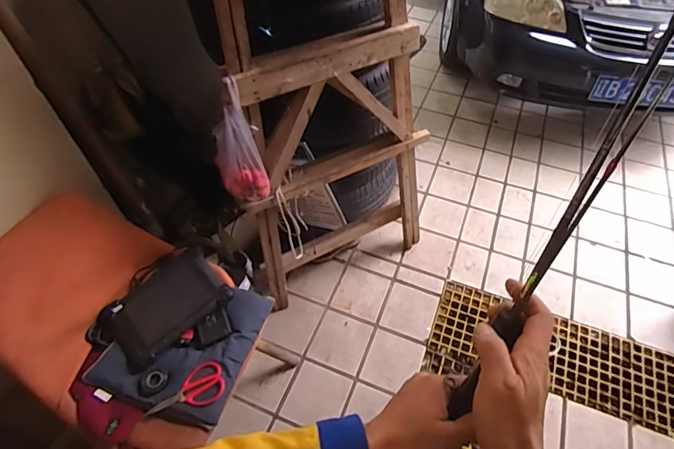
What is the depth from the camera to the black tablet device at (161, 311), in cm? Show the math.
Opposite edges: (99, 341), (200, 252)
Actual size across the view ≈ 38.1 cm
Apparent size = √((200 − 99)² + (341 − 252)²) = 135 px
Focal length ≈ 440 px
Depth = focal length × actual size ÷ apparent size = 440 × 38.1 ÷ 135 = 124.2 cm
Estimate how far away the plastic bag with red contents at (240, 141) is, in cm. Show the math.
Opposite edges: (223, 77), (265, 199)
Actual size across the view ≈ 35.9 cm
Apparent size = √((265 − 223)² + (199 − 77)²) = 129 px
Depth = focal length × actual size ÷ apparent size = 440 × 35.9 ÷ 129 = 122.4 cm
